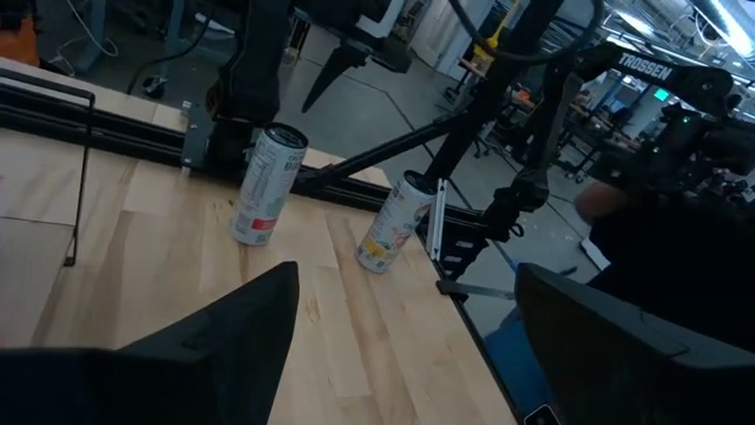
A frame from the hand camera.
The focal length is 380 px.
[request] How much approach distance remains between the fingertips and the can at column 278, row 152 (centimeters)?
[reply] 33.2 centimeters
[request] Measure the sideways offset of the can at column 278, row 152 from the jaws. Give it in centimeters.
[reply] 12.5 centimeters left
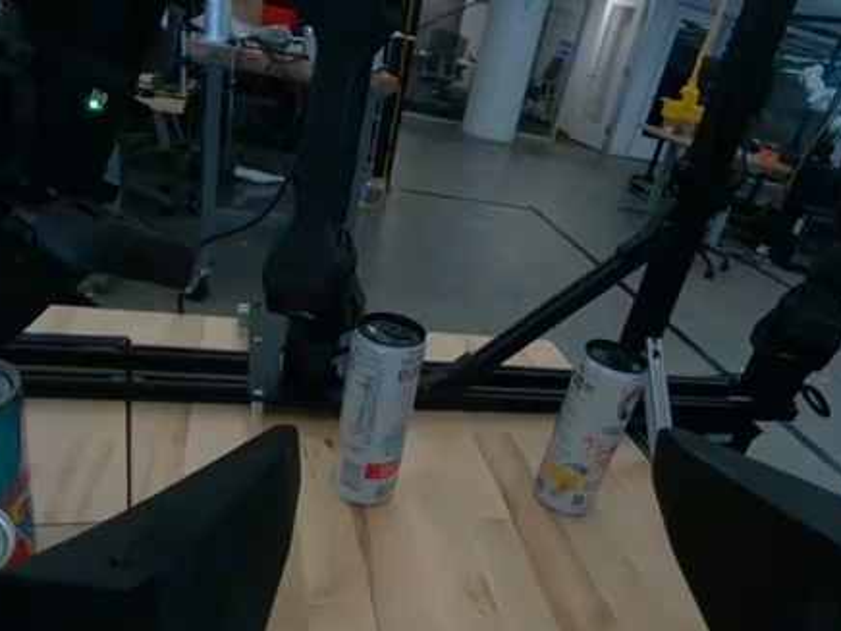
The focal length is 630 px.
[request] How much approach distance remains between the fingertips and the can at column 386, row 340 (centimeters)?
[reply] 34.3 centimeters
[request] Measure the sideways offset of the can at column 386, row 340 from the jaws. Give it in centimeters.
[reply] 4.8 centimeters left
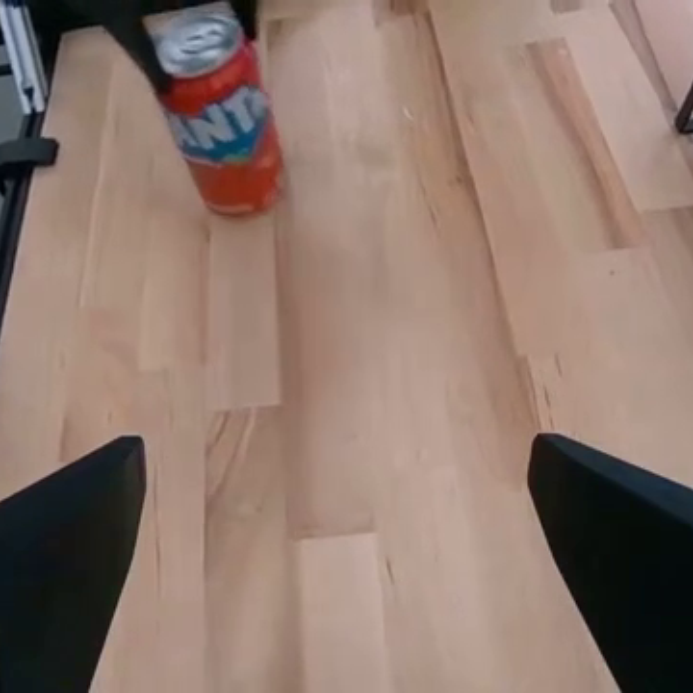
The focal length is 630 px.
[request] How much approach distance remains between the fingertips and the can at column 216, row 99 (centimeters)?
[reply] 28.2 centimeters
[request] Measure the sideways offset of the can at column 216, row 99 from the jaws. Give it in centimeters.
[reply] 5.1 centimeters left
